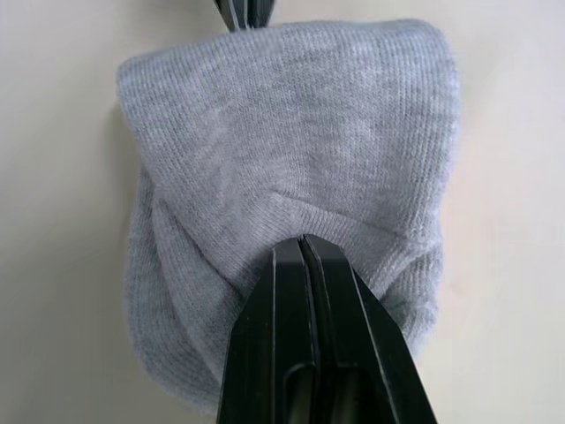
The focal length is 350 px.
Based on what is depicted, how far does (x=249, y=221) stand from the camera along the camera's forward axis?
8.9 centimetres

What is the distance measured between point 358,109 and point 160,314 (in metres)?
0.069

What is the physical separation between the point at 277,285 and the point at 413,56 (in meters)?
0.060

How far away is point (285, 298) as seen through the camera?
0.213 ft

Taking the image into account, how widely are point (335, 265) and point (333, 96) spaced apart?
0.041m

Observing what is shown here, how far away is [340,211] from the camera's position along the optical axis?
0.096 m

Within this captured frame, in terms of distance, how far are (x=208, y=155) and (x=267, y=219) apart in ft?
0.076

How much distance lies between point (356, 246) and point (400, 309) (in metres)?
0.019

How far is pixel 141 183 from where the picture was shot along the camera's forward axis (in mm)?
84

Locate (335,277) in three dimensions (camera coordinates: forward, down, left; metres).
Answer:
(0.069, 0.014, -0.011)

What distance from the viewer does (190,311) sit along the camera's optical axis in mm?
78

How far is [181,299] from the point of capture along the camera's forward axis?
0.078 meters

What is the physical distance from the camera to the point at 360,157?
0.090 metres

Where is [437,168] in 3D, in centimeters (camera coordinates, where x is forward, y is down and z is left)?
(8.3, -1.0, -3.7)

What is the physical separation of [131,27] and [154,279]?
76 mm

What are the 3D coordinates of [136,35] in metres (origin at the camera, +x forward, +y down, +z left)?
(0.101, -0.051, 0.043)

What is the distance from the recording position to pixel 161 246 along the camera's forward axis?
81 mm

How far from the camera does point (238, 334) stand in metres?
0.060
